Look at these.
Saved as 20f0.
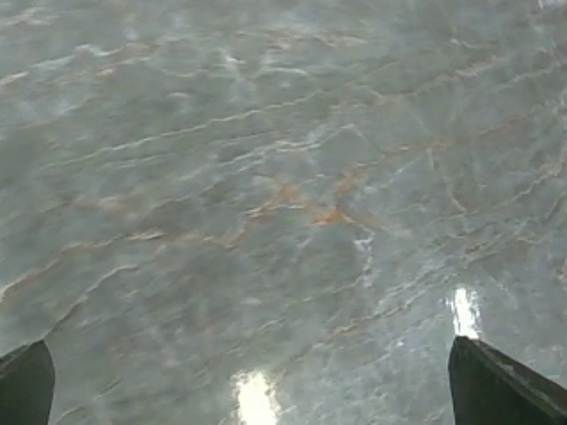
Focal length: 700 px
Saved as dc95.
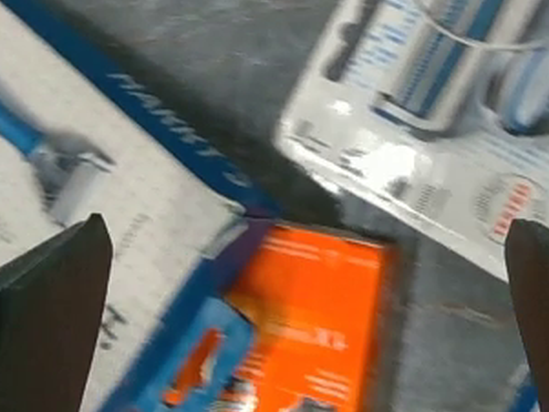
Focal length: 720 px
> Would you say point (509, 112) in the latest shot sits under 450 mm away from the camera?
yep
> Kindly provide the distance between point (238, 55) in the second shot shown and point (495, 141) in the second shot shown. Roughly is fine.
about 112 mm
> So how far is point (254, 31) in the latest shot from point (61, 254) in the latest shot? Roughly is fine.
about 177 mm
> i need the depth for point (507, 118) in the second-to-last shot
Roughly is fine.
about 364 mm
